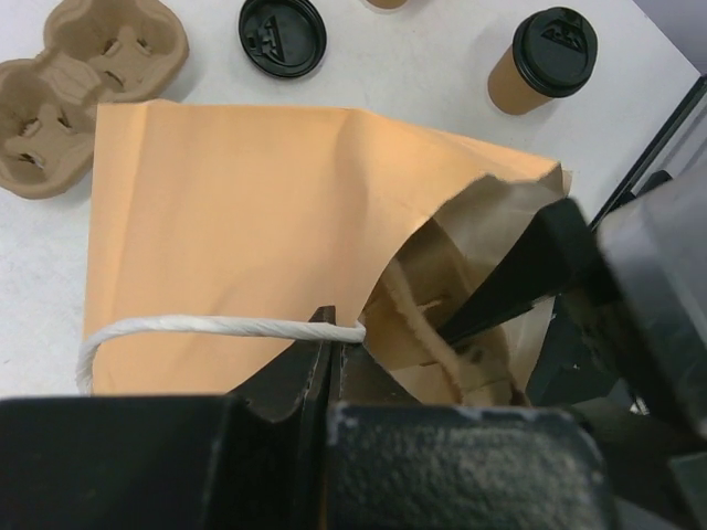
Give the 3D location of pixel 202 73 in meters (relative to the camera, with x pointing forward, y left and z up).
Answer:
(0.451, 0.155, 0.206)

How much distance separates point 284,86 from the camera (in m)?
0.47

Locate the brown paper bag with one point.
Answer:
(221, 211)

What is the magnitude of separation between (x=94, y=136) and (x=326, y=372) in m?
0.38

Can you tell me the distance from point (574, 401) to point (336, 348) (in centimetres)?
49.9

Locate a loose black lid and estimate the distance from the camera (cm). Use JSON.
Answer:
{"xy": [282, 23], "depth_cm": 45.8}

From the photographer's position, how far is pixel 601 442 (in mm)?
130

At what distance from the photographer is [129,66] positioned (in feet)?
1.39

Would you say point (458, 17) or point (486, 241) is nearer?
point (486, 241)

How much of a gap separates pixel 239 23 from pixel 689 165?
0.59 meters

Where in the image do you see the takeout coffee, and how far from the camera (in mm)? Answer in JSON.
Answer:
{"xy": [540, 65], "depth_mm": 422}

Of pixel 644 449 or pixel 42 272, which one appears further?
pixel 42 272

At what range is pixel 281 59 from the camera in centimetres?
45.7

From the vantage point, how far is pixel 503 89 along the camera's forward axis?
0.48m

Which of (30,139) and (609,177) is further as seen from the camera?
(609,177)

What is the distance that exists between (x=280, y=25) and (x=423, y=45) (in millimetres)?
169

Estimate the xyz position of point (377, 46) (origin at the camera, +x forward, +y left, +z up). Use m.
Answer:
(0.496, -0.030, 0.256)

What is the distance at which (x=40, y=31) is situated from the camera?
42.1 cm

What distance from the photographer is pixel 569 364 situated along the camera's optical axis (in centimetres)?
50.9

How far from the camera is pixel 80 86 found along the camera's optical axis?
1.219 feet

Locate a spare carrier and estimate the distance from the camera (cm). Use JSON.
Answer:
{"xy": [76, 56], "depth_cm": 39.2}
